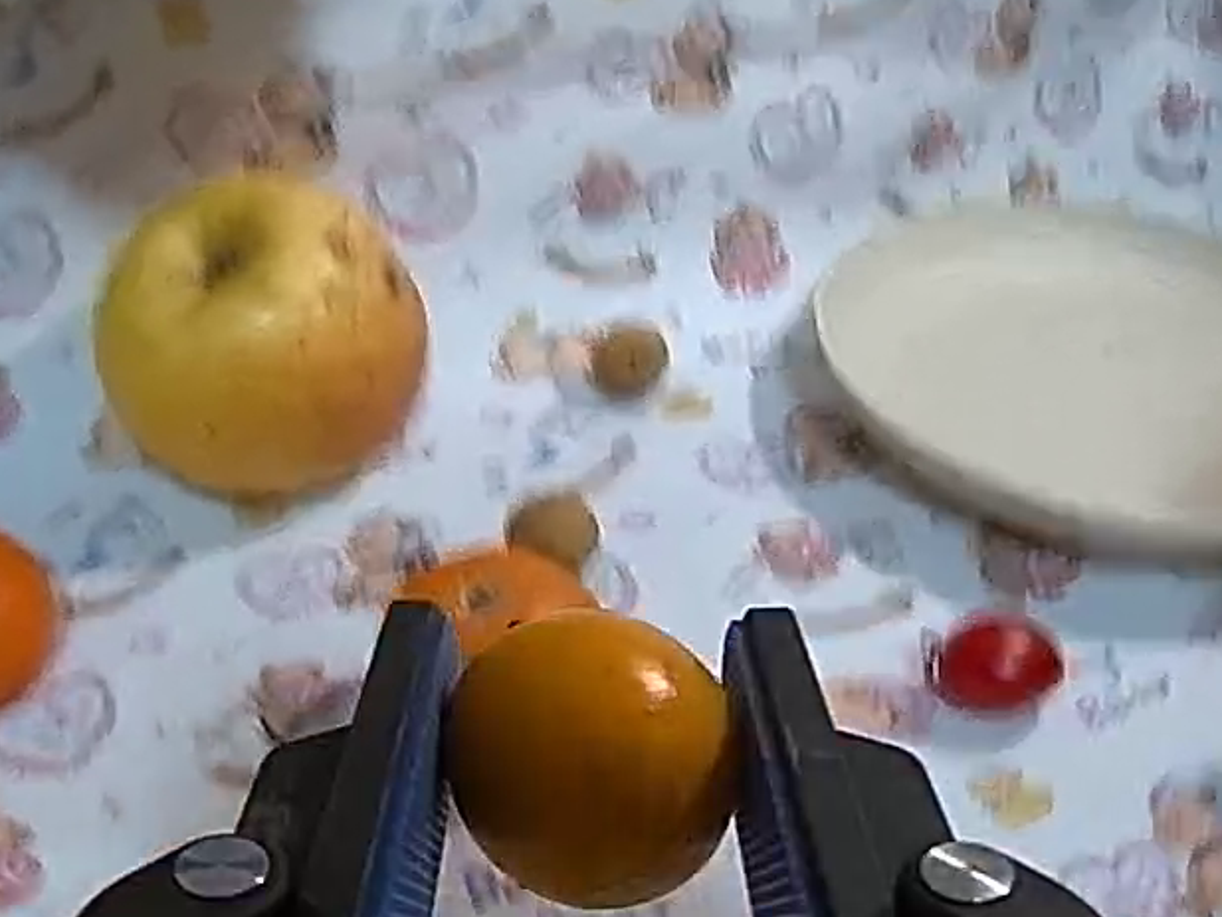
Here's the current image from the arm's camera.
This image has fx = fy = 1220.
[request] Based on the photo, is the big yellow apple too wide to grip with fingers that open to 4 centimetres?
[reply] yes
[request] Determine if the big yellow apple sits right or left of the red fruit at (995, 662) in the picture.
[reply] left
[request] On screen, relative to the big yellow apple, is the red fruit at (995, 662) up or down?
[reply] down
